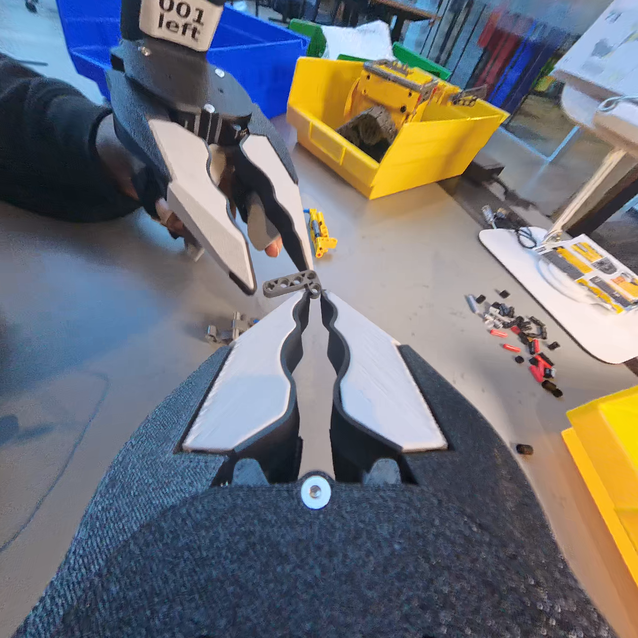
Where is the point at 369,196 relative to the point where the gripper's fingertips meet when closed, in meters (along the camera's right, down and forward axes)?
(0.072, -0.162, 0.232)

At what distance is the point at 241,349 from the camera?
9.3 cm

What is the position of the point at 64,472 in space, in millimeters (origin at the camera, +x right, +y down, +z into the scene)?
(-140, 85, 148)

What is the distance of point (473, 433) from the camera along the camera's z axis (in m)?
0.067

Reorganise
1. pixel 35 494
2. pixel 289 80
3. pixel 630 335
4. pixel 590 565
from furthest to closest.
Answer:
pixel 289 80 > pixel 630 335 > pixel 590 565 > pixel 35 494

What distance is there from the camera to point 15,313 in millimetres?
192

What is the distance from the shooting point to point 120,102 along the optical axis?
0.134m

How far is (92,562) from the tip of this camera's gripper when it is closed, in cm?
12.7

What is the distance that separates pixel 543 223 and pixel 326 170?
384 millimetres

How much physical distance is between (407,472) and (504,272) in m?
0.380

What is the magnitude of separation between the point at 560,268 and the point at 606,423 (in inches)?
10.47

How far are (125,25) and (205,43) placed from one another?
0.042 meters

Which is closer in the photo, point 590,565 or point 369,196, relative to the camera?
point 590,565

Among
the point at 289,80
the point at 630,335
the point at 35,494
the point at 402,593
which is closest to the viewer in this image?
the point at 402,593

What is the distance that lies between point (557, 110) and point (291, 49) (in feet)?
19.776

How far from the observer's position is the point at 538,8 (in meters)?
3.131

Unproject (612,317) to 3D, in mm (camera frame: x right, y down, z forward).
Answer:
(369, -2, 336)

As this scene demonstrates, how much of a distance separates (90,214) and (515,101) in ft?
17.333

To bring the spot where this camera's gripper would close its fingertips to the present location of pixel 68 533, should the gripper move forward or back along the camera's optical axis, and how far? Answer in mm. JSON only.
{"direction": "back", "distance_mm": 18}

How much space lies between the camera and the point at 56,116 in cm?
20.8

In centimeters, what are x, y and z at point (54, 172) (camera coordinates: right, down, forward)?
(-22.7, -12.6, 23.0)

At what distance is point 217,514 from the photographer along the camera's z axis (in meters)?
0.048

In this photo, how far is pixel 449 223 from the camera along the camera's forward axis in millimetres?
400

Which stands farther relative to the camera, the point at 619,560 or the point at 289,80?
the point at 289,80

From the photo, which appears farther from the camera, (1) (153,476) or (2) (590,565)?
(2) (590,565)

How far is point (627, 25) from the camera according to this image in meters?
0.261

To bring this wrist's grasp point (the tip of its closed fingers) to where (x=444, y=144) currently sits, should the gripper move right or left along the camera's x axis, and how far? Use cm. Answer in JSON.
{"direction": "right", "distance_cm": 18.2}
